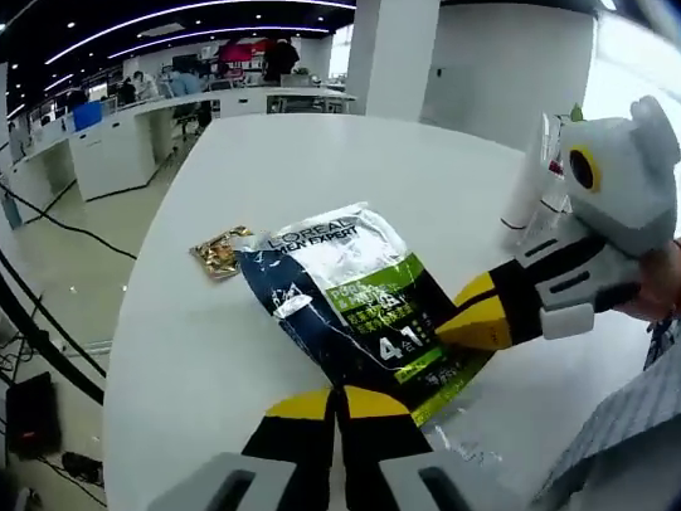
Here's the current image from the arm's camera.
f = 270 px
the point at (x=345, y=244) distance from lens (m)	0.169
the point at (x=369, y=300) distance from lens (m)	0.146
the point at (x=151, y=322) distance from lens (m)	0.154
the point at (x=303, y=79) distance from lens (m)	2.896
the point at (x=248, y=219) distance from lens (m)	0.272
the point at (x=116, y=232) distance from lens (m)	1.364
